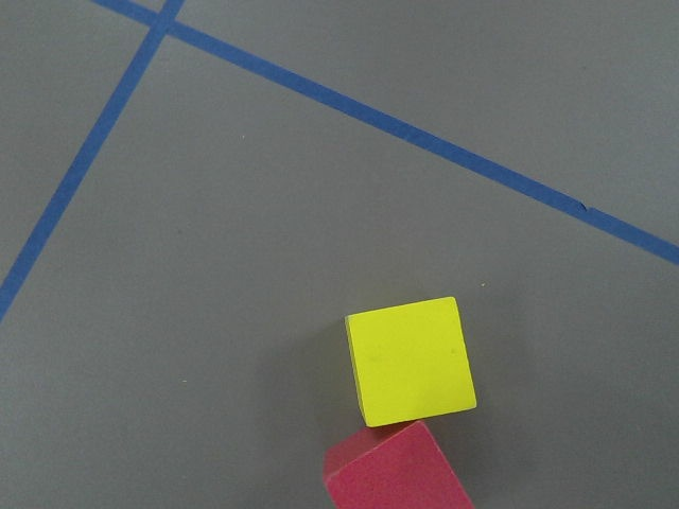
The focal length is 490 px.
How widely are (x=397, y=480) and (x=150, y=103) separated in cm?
23.8

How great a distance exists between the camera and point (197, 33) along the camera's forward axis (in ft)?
0.949

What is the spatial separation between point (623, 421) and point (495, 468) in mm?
73

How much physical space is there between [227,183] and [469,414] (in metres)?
0.182

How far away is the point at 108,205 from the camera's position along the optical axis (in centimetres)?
27.5

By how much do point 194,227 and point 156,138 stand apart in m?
0.057

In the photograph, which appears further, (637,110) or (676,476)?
(637,110)

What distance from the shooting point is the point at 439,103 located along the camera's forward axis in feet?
0.931

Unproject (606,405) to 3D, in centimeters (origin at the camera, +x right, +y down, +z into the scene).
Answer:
(14.2, 7.9, 26.1)

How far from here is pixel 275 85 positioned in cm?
28.5

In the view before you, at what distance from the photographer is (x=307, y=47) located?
288 mm

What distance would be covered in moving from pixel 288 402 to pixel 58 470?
0.124 m

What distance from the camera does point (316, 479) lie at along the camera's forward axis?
255mm

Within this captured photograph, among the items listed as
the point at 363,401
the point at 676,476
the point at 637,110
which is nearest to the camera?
the point at 363,401

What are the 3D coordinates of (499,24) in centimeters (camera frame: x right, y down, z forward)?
(9.4, -13.7, 29.1)

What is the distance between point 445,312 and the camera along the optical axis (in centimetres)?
21.8

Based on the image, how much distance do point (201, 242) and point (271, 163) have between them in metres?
0.059

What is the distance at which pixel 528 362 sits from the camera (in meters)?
0.264

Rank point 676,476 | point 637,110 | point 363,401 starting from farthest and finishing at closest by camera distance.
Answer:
point 637,110 → point 676,476 → point 363,401

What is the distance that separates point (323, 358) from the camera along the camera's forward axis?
264 millimetres

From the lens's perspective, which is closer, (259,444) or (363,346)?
(363,346)

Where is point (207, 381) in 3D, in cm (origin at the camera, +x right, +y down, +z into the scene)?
(-7.0, 6.6, 26.2)
